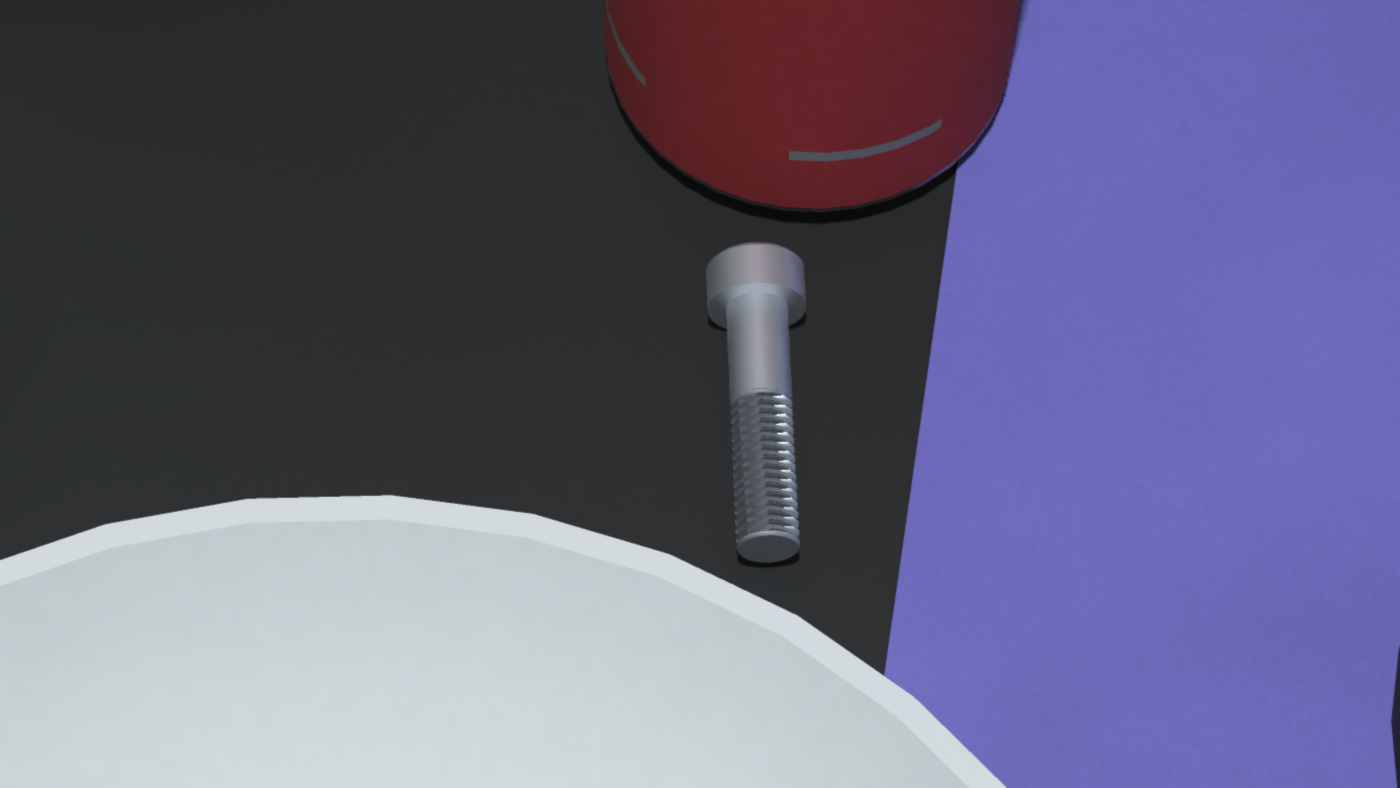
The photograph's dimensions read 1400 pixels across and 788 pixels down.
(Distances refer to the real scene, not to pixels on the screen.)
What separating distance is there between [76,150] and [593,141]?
67 mm

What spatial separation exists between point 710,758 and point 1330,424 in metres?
0.103

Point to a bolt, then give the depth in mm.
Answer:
(760, 390), 512 mm

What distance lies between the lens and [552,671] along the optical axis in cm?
46.8

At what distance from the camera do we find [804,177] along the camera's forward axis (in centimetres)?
52.4

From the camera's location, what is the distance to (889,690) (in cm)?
45.1

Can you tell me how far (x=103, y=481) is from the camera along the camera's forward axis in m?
0.515

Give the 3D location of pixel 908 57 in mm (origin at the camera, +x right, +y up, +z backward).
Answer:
(25, 41, -504)

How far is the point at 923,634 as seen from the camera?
0.506 meters

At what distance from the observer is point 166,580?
46.2 cm

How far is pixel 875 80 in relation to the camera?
50.6 centimetres

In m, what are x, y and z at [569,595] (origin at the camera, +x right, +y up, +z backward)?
(-0.014, -0.022, -0.462)

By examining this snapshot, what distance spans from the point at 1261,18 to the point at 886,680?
140 millimetres

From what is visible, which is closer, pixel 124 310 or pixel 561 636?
pixel 561 636

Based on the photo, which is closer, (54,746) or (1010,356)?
(54,746)

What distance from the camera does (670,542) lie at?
1.683 feet

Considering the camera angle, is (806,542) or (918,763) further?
(806,542)

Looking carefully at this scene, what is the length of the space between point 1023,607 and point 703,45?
7.9cm
